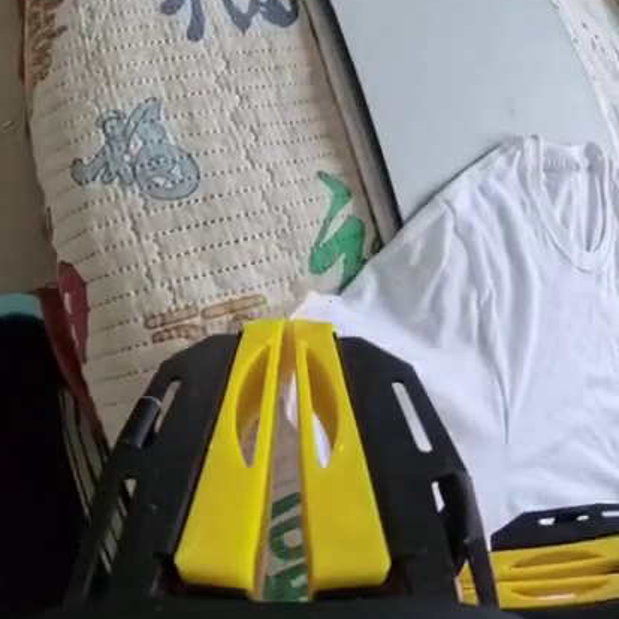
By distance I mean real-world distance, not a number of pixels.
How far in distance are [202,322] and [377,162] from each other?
15.9 cm

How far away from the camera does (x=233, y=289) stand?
0.780 feet

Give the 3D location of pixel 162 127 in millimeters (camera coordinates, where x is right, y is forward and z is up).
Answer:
(-88, 231, 110)

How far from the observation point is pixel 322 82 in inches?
10.72

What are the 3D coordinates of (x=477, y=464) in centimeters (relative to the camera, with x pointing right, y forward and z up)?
(12.7, 28.8, -11.5)

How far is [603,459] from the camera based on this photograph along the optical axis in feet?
1.236

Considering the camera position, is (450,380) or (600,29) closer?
(450,380)

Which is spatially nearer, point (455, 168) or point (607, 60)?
point (455, 168)

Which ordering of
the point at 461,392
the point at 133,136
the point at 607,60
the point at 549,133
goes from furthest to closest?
1. the point at 607,60
2. the point at 549,133
3. the point at 461,392
4. the point at 133,136

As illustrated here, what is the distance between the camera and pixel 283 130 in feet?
0.853

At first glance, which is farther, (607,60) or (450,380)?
(607,60)

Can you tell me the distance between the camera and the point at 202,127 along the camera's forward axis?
240 millimetres

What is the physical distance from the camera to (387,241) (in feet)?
0.893

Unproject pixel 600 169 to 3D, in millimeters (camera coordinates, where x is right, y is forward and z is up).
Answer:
(376, 449, 179)

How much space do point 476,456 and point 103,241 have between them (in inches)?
11.46

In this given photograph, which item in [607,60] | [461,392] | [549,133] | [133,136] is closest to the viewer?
[133,136]

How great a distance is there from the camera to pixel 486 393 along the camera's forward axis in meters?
0.299

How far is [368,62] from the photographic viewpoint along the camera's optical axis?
0.281m

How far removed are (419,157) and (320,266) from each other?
116 millimetres

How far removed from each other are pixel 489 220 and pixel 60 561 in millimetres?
494

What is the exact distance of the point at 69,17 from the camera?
21.0 cm

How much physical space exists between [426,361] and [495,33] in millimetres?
383

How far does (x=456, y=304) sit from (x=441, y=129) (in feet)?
0.461
